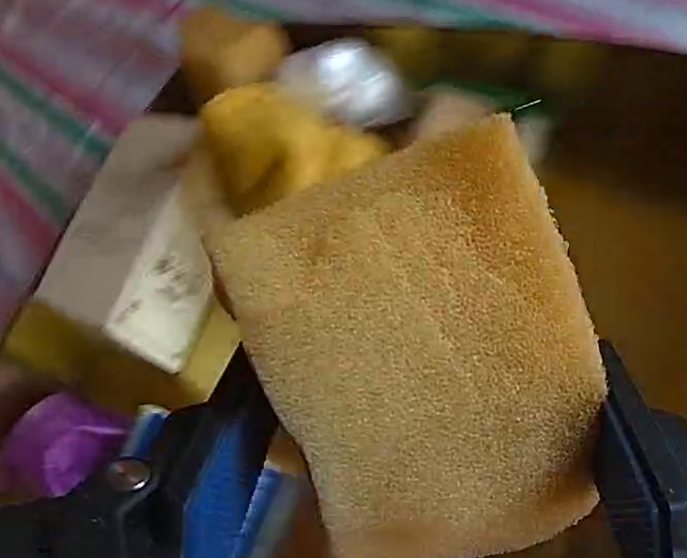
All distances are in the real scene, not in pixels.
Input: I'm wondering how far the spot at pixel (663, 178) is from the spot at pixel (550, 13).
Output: ~13 cm
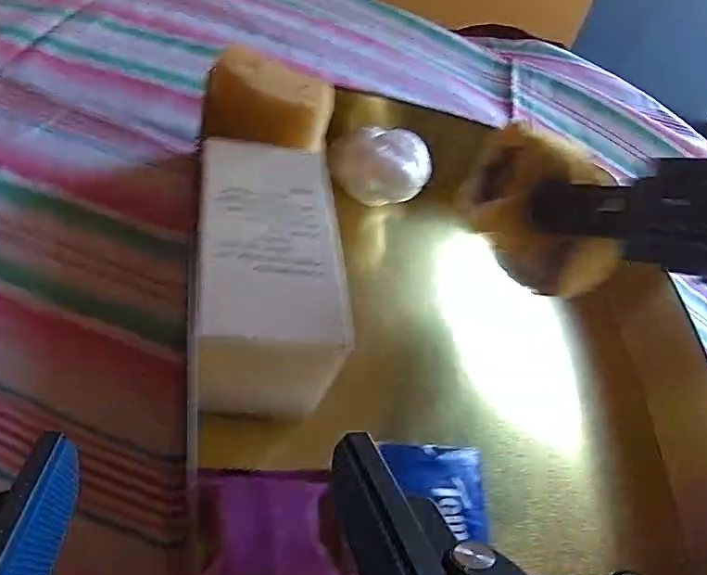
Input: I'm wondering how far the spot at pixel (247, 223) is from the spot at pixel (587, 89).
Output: ~48 cm
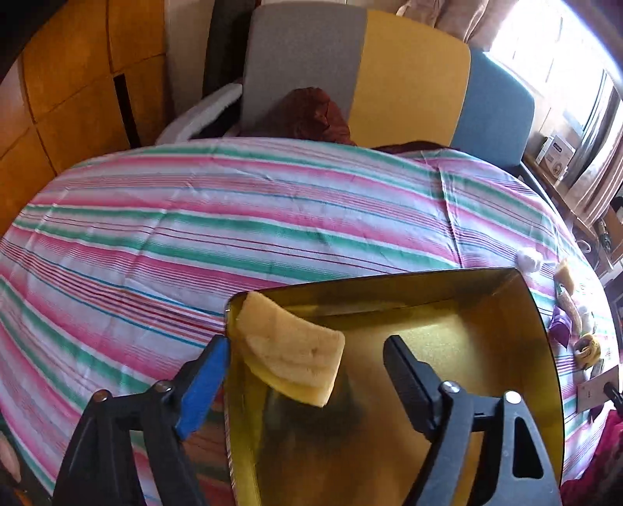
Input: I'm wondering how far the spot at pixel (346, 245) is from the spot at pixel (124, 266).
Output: ~24 cm
